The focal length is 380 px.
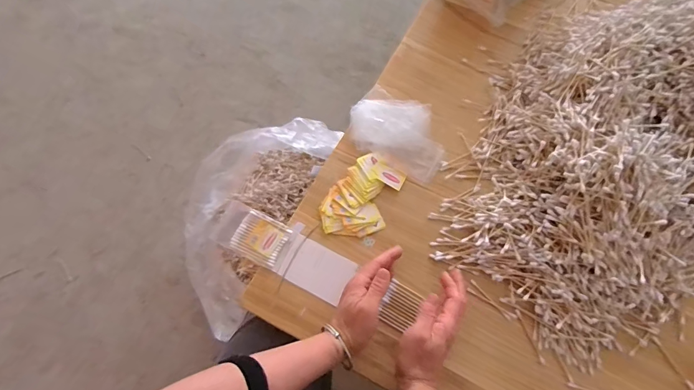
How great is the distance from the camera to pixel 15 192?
1.042 metres

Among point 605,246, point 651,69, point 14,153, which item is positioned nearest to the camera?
point 605,246

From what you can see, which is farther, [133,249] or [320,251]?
[133,249]

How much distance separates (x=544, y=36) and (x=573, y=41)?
3.66 inches

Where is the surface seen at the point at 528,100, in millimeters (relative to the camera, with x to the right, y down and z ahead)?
(282, -146, 582)

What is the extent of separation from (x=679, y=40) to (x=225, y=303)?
0.957m

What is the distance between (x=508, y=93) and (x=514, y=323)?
1.128 feet

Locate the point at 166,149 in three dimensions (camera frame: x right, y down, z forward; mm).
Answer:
(-477, -121, 1042)

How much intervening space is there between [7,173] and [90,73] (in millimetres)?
341

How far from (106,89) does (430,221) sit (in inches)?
41.20

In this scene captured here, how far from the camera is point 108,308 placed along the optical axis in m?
0.969

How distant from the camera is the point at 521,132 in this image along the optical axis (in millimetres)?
536

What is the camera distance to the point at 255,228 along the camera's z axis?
20.96 inches

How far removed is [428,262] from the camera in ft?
1.692

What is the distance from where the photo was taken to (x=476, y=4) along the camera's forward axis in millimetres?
665

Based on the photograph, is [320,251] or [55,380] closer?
[320,251]

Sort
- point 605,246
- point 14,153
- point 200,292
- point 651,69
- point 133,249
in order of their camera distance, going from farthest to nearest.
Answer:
point 14,153
point 133,249
point 200,292
point 651,69
point 605,246

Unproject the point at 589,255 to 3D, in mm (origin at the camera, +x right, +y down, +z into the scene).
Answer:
(293, 74, 451)

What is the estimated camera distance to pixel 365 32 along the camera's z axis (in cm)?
124.7

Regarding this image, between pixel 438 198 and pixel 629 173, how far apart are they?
234mm

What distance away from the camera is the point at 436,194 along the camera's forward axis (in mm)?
549

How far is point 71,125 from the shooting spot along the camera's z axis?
1.114 meters

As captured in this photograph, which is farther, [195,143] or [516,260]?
[195,143]
